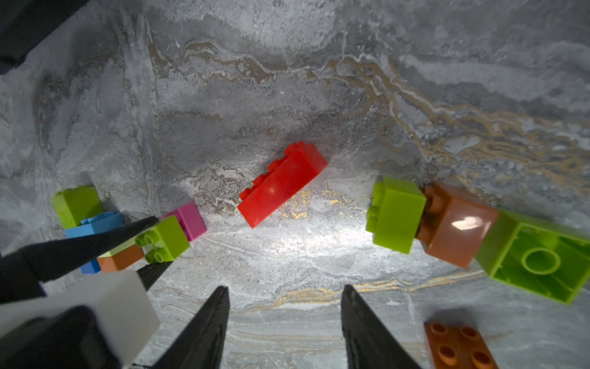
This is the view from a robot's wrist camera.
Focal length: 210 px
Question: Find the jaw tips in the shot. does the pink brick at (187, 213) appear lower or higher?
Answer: higher

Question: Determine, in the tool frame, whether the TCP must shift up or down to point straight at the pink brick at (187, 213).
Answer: down

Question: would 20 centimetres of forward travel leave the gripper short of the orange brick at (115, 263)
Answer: nope

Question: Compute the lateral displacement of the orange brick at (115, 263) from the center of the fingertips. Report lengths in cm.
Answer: 19.0 left

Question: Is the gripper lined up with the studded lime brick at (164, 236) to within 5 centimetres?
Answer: nope

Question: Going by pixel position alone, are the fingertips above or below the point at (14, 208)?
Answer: below

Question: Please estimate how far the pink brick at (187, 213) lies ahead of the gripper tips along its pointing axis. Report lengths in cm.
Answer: 10.2

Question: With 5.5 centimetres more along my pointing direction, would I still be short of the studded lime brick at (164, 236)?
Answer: yep

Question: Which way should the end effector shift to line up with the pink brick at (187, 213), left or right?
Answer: left

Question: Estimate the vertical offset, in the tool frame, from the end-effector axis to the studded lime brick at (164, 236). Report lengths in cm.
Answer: 3.3 down

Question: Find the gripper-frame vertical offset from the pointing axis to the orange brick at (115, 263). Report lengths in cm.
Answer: 9.0 down

